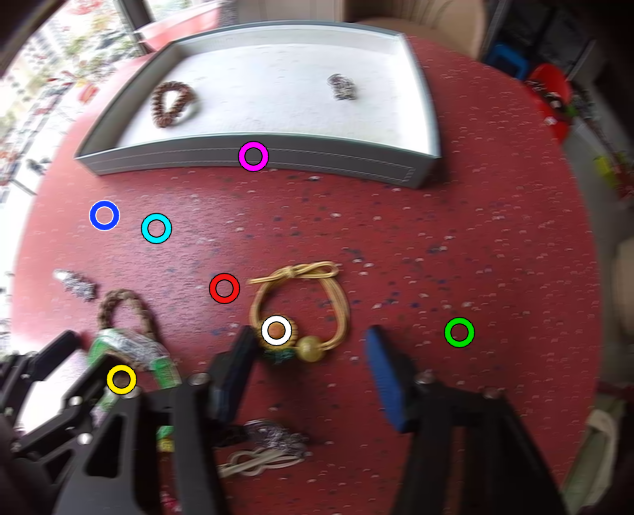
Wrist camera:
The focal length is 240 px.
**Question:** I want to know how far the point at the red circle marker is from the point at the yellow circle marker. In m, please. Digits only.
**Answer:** 0.105

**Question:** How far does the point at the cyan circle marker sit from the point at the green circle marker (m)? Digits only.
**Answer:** 0.206

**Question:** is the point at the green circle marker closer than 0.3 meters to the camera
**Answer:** yes

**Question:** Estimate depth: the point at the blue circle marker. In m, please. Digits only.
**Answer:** 0.146

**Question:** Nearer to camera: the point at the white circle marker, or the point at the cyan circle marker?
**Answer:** point at the white circle marker

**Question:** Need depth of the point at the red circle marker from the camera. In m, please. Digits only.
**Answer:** 0.132

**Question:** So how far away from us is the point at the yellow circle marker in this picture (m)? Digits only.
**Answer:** 0.118

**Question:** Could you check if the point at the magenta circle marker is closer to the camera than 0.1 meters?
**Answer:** no

